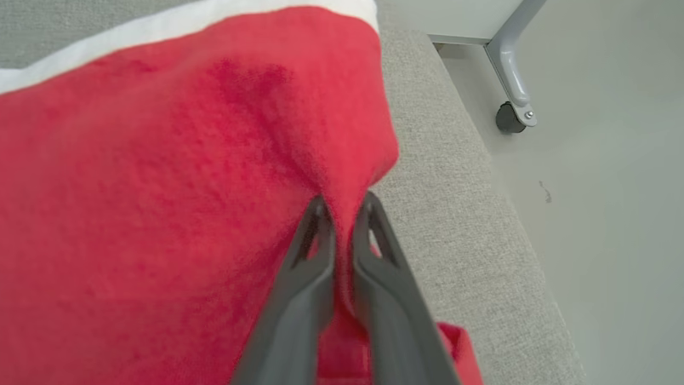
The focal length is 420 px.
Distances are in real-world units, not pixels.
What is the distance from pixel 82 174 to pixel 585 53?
1102 mm

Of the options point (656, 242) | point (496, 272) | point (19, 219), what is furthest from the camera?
point (656, 242)

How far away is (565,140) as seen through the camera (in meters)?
0.831

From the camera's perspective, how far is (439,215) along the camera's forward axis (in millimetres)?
255

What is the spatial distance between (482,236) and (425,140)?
7.2 cm

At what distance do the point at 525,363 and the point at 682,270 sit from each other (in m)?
0.692

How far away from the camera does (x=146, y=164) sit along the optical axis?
0.125 meters

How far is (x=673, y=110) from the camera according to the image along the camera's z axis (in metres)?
0.924

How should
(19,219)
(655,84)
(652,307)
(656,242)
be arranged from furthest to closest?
(655,84) → (656,242) → (652,307) → (19,219)

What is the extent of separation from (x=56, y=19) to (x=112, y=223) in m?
0.166

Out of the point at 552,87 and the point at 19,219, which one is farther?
the point at 552,87

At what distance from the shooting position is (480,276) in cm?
24.5

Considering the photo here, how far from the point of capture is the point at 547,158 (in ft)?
2.624

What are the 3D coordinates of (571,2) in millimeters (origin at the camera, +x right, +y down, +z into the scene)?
(579, -480, 1047)

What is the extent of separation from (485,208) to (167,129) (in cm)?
20.6

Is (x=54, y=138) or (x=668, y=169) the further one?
(x=668, y=169)

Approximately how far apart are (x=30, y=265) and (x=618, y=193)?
0.905 metres

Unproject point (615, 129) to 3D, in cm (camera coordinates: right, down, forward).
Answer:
(55.9, -12.9, 86.6)

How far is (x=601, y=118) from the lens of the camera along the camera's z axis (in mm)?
872

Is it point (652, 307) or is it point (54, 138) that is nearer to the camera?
point (54, 138)

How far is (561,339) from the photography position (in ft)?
0.785

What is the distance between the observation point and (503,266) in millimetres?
252

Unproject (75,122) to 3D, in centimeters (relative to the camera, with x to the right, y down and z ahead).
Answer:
(-8.9, -2.3, 13.6)
